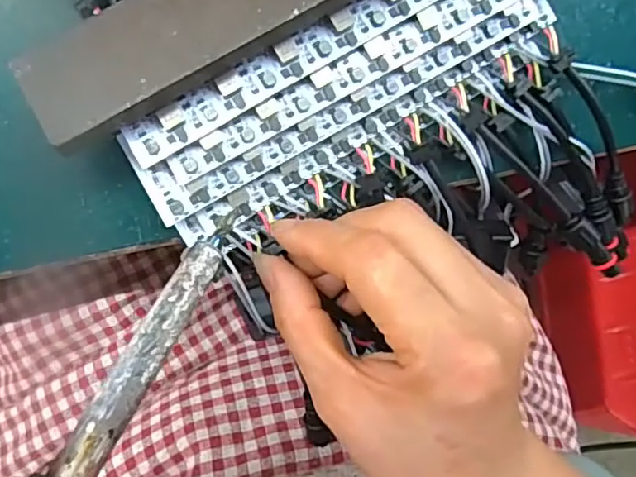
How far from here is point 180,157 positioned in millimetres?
215

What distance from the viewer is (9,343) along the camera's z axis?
0.306 m

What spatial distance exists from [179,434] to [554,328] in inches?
18.04

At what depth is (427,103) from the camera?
251 mm

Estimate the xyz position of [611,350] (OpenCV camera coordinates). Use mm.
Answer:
(265, 99, 588)

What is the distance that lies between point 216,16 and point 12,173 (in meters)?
0.104

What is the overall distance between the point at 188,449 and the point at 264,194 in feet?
0.430

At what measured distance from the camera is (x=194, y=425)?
0.948ft

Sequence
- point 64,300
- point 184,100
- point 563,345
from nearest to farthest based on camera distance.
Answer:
point 184,100, point 64,300, point 563,345

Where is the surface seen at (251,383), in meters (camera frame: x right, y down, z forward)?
(-0.035, 0.072, 0.308)

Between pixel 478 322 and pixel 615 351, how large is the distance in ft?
1.515

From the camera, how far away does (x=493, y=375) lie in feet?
0.607

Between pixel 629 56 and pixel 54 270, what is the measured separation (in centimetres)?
29.7

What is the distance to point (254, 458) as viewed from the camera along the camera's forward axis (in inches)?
11.25

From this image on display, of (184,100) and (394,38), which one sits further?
(394,38)

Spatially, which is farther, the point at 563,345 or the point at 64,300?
the point at 563,345

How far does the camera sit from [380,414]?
206 mm

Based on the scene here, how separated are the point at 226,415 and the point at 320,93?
0.163m

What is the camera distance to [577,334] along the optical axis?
597 millimetres

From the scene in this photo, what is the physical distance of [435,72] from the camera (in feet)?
0.792

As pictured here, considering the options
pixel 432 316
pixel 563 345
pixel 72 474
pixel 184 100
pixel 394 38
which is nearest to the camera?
pixel 72 474

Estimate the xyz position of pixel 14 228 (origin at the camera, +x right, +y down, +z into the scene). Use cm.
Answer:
(-12.1, -0.4, 22.6)

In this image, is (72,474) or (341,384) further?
(341,384)
